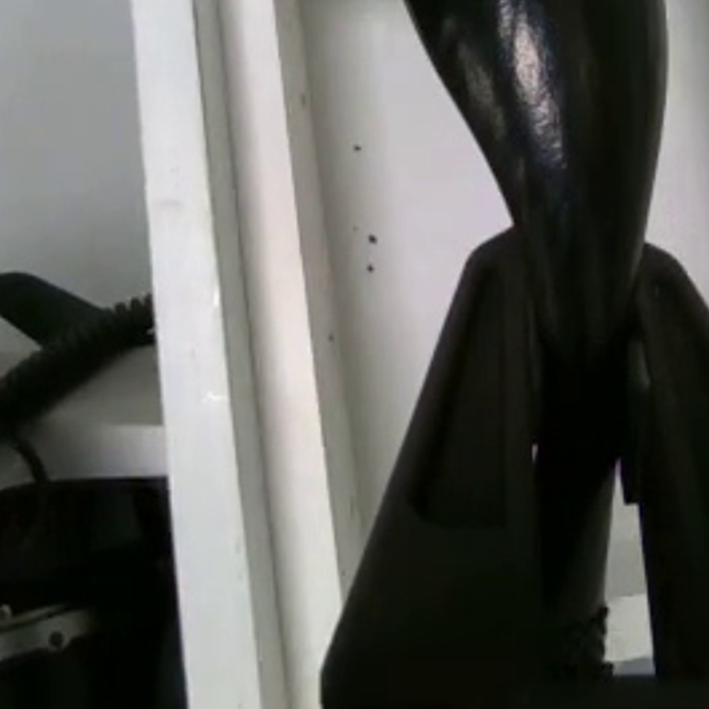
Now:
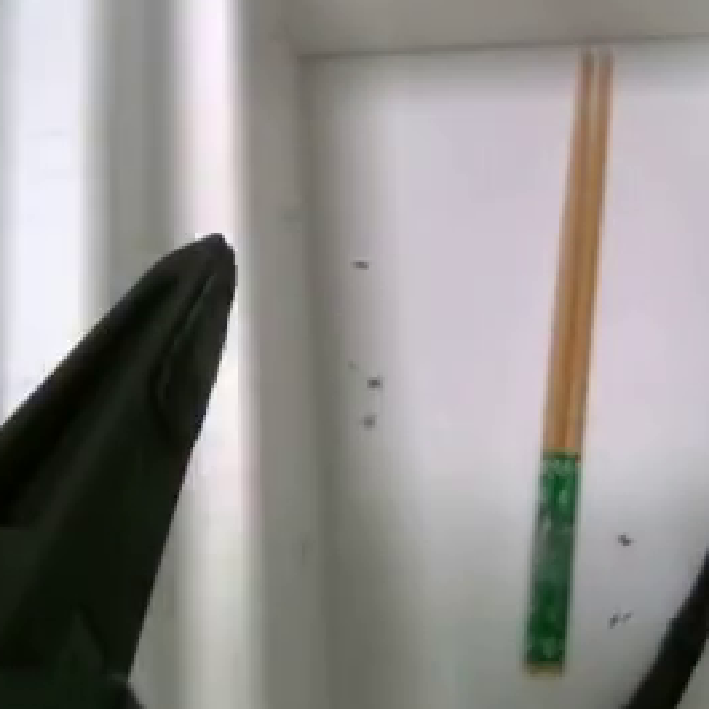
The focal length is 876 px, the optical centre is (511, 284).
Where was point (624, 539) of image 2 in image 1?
hidden
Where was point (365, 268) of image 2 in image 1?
[360, 151]
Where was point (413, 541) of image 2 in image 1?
[410, 355]
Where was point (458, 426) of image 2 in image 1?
[440, 267]
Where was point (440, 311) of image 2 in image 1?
[421, 181]
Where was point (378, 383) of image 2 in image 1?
[376, 239]
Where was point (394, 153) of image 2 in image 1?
[377, 58]
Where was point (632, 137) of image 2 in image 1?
hidden
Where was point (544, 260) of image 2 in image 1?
hidden
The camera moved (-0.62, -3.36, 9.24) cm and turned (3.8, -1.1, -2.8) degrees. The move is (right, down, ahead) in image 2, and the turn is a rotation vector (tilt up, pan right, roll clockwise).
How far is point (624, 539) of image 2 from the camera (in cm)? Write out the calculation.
In image 1: hidden, so can't triangulate
Depth by eye ≈ 30.6 cm
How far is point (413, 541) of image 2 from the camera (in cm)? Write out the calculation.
In image 1: (410, 355)
Lens distortion: small
Corrected for the turn = (410, 355) rotated by (-3.8, 1.1, 2.8) degrees = (422, 409)
Disparity in y = 409 - 541 = -132 px
Pixels from centre = 409 - 284 = 125 px
Depth = (focal length · move down - pixels from centre · move ahead) / disparity = (876 · (-3.36) - 125 · 9.24) / (-132) = (-2943.36 - 1155) / (-132) = -4098.36 / (-132) = 31.0 cm
